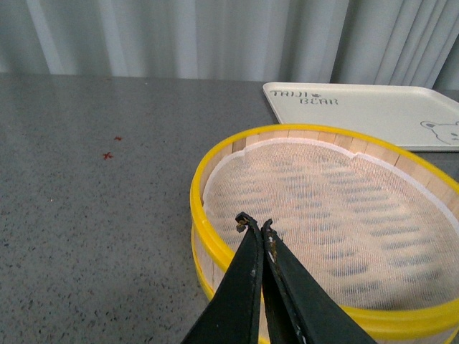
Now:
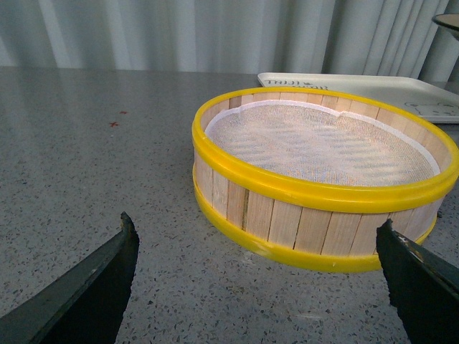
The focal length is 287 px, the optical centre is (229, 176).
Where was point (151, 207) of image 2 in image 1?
[145, 281]
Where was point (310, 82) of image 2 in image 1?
[318, 93]
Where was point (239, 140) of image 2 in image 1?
[243, 193]
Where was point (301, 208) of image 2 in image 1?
hidden
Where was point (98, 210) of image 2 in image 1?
[86, 286]
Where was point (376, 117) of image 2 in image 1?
[395, 164]
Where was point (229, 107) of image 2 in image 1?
[233, 150]
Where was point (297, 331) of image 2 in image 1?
out of view
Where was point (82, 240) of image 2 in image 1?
[67, 333]
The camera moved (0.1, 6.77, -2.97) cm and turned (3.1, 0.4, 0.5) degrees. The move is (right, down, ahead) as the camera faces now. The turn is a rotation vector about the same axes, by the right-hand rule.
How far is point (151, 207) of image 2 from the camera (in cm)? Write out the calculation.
Match in image 1: (145, 281)
Lens distortion: small
Without the rotation = (145, 281) rotated by (-3.1, -0.4, -0.5) degrees = (142, 300)
Shift in y = 300 - 207 = 93 px
Pixels from centre = 300 - 176 = 124 px
Depth = (focal length · move down - pixels from centre · move ahead) / shift = (287 · 6.77 - 124 · (-2.97)) / 93 = (1942.99 - (-368.28)) / 93 = 2311.27 / 93 = 24.9 cm
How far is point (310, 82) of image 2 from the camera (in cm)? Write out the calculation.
Match in image 1: (318, 93)
Lens distortion: small
Without the rotation = (318, 93) rotated by (-3.1, -0.4, -0.5) degrees = (314, 109)
Shift in y = 109 - 82 = 27 px
Pixels from centre = 109 - 176 = -67 px
Depth = (focal length · move down - pixels from centre · move ahead) / shift = (287 · 6.77 - (-67) · (-2.97)) / 27 = (1942.99 - 198.99) / 27 = 1744 / 27 = 64.6 cm
